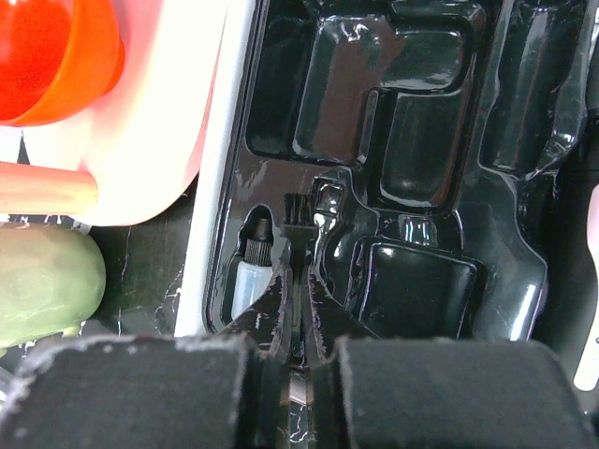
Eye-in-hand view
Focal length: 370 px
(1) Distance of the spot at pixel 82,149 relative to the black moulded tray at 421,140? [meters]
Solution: They're about 0.23m apart.
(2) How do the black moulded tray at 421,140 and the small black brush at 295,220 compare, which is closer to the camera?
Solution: Closer: the small black brush
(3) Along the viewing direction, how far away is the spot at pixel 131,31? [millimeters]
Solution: The depth is 236mm.
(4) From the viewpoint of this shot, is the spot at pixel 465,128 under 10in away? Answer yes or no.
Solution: Yes
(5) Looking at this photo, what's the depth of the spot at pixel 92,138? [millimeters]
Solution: That's 253mm.
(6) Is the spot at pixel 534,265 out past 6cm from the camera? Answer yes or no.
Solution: Yes
